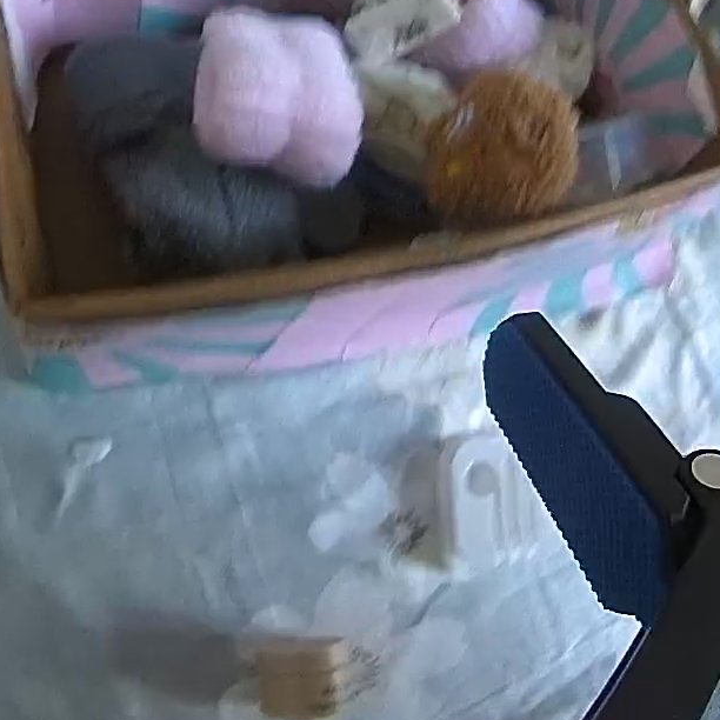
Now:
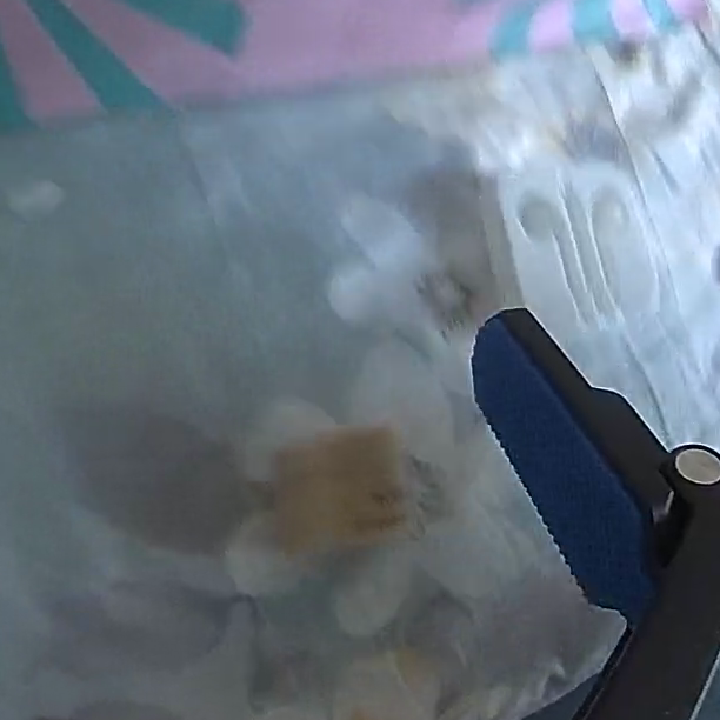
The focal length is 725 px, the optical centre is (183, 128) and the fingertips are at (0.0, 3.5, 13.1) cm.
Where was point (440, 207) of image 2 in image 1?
[407, 463]
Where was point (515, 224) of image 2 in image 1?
[462, 483]
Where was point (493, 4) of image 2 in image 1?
[478, 303]
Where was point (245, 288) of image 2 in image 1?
[248, 524]
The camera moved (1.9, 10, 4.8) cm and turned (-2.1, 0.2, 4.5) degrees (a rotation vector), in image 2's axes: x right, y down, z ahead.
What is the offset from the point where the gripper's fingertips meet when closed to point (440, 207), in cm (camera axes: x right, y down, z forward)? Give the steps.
Same point in image 1: (407, 463)
Lens distortion: too large to triangulate
Depth ≈ 24.3 cm
Right of the camera ≈ 9.1 cm
Down from the camera ≈ 2.8 cm
Offset = (right, down, depth) − fingertips = (9.1, 2.8, 24.3) − (0.0, 3.5, 13.1) = (9.1, -0.7, 11.2) cm
If I closed now, would that point be between the fingertips? no
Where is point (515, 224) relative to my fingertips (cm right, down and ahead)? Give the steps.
Same point in image 1: (462, 483)
Lens distortion: too large to triangulate
Depth ≈ 23.9 cm
Right of the camera ≈ 11.9 cm
Down from the camera ≈ 3.4 cm
Offset = (right, down, depth) − fingertips = (11.9, 3.4, 23.9) − (0.0, 3.5, 13.1) = (11.9, -0.1, 10.8) cm
If I closed now, would that point be between the fingertips? no
